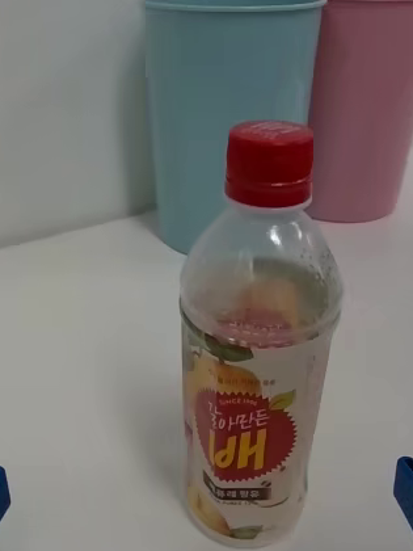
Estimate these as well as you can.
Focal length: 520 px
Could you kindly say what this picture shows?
It shows a capped plastic drink bottle on a white surface, with two pastel containers behind it.
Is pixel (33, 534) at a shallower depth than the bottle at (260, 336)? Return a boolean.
false
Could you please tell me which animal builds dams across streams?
The beaver.
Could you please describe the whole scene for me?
A clear plastic drink bottle with a red cap and a colourful label with Korean writing stands on a white surface. Behind it are a light blue container and a pink one, near a plain pale wall. Small dark blue parts, probably the gripper's fingertips, show at the left and right edges.
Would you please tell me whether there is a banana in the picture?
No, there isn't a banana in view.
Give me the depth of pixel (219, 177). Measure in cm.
approx. 48.3 cm
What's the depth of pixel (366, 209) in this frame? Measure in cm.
approx. 59.7 cm
